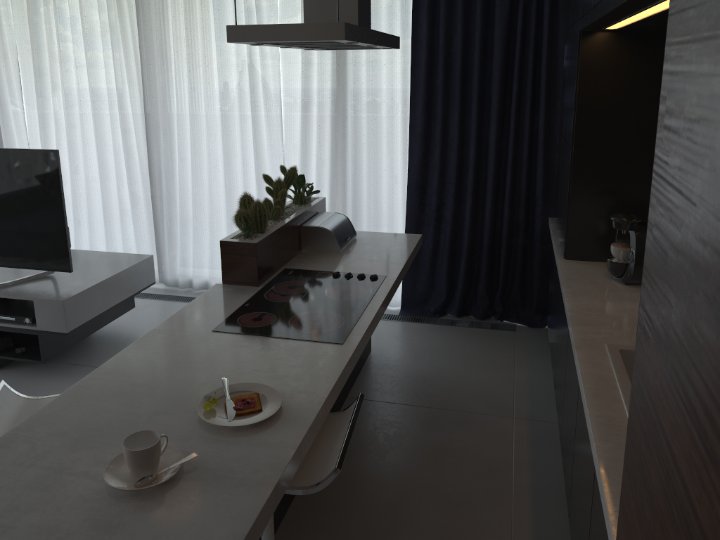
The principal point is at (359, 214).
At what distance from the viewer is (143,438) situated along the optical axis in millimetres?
1521

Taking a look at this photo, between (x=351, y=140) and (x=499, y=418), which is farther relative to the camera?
(x=351, y=140)

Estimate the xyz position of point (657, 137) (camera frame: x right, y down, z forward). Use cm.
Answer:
(26, -7, 55)

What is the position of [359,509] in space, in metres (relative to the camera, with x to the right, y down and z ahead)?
(0.00, 1.17, 2.47)

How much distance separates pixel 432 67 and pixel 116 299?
2474mm

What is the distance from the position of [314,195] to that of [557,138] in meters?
1.72

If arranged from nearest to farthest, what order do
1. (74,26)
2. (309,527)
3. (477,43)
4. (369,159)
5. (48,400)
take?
1. (48,400)
2. (309,527)
3. (477,43)
4. (369,159)
5. (74,26)

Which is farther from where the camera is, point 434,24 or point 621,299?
point 434,24

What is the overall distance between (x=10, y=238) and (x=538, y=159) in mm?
3235

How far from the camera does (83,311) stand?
3503 mm

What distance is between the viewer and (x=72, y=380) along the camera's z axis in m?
3.52

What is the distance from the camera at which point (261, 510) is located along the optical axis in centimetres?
137

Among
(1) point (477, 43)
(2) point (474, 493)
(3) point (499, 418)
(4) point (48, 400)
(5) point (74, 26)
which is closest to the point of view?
(4) point (48, 400)

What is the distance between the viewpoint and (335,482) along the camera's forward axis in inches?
103

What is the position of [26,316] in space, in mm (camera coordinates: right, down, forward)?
(-1853, 564, 3450)

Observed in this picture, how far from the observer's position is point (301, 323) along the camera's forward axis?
7.75 feet

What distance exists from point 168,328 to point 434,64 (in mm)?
2533

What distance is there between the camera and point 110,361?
207 cm

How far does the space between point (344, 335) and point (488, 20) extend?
253cm

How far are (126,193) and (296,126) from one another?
5.09 feet

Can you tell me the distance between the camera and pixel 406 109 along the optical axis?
4149 millimetres

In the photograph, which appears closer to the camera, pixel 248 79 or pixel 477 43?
pixel 477 43

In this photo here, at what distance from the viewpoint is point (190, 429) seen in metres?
1.67
